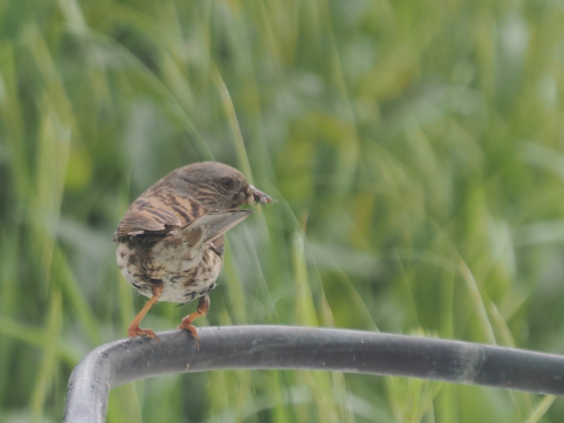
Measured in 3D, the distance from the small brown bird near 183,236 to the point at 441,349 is 0.136 metres.
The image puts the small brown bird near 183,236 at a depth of 0.539 metres.
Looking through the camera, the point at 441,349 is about 0.529 metres away.
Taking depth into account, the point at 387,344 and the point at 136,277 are 0.133 metres apart.
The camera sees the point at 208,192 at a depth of 0.598 metres.
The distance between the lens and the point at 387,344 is 0.529 metres.
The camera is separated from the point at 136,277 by 0.564 metres.
